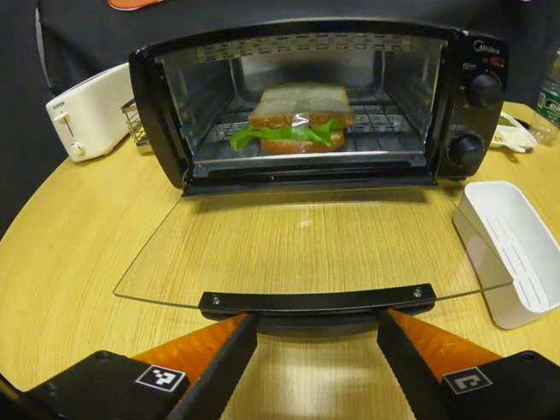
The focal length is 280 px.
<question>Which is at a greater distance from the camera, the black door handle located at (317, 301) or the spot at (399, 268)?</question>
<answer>the spot at (399, 268)</answer>
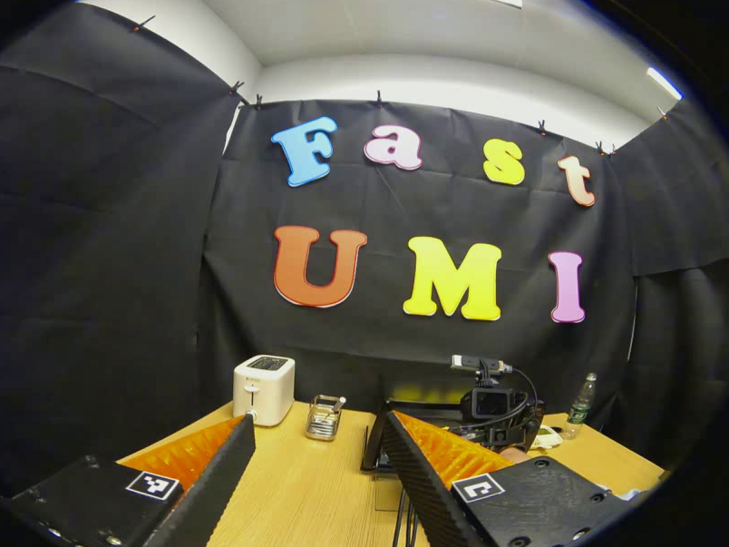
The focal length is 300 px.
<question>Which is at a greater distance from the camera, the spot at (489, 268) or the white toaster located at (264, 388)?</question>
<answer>the spot at (489, 268)</answer>
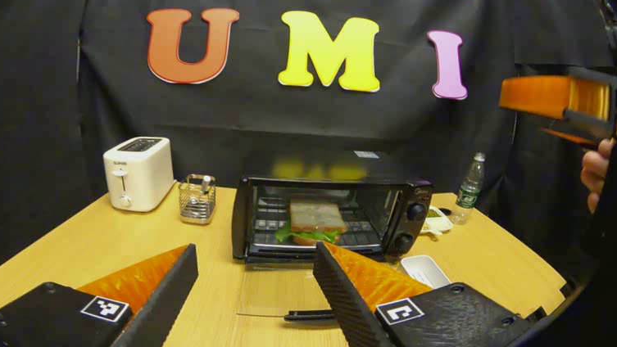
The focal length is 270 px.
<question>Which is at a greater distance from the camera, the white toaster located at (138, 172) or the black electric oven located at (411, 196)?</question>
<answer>the white toaster</answer>
